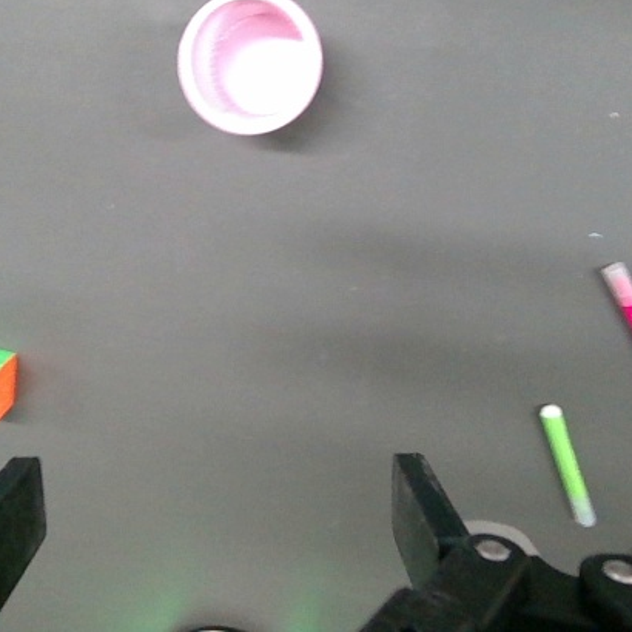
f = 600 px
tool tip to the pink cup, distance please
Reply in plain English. The pink cup is 38.1 cm away.
